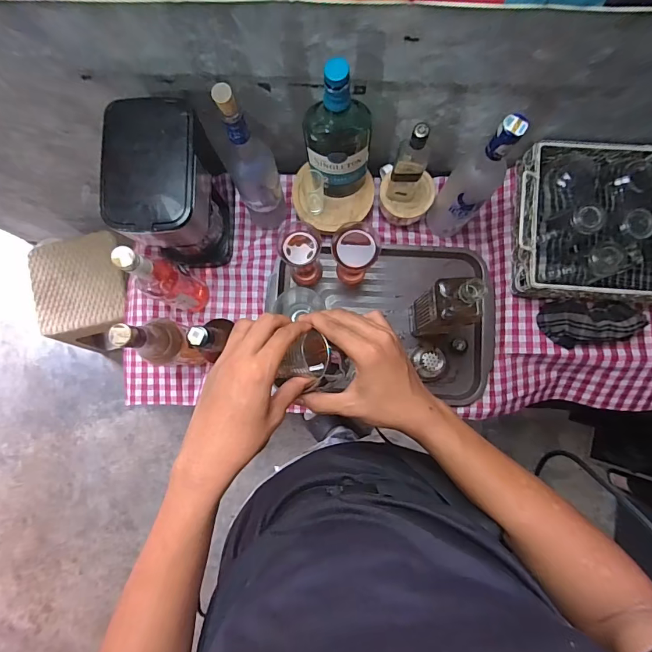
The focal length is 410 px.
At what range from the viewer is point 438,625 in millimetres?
249

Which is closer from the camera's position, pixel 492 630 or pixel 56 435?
pixel 492 630

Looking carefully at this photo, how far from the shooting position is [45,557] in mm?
1440

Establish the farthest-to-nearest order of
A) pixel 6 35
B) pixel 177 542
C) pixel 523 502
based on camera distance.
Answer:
pixel 6 35, pixel 523 502, pixel 177 542

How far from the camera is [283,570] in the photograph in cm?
32.8

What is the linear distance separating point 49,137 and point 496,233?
0.93 metres

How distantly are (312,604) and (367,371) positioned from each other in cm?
19.4

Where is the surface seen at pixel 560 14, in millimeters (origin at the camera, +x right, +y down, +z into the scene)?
(268, -358, 482)

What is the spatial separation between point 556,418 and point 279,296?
1.23 meters

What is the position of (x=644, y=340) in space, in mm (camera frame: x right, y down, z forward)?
(575, 26, 756)

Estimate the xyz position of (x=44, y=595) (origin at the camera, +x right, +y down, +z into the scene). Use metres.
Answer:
(-1.030, 0.983, 1.437)

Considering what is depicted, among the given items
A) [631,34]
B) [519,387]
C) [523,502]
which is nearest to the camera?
[523,502]

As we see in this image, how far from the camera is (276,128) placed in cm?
75.1

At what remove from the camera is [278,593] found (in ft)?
1.00

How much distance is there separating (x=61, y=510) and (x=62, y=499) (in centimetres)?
4.2

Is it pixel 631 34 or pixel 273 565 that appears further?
pixel 631 34

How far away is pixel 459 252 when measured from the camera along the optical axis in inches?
31.53

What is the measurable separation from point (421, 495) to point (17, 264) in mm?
2100

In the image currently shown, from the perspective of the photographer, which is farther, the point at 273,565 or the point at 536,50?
the point at 536,50

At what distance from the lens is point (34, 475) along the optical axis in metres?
1.50

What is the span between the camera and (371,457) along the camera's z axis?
0.46m

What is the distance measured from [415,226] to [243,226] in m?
0.35

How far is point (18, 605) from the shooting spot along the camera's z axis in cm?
142.6
